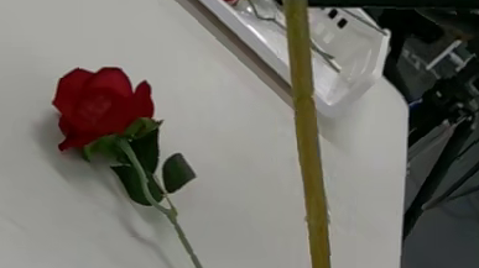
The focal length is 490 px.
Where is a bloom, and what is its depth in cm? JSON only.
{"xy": [86, 105], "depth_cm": 39.9}
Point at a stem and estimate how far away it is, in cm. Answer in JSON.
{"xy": [172, 213], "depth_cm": 41.7}
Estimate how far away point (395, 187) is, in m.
0.827
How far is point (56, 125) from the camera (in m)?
0.427
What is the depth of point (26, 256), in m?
0.341
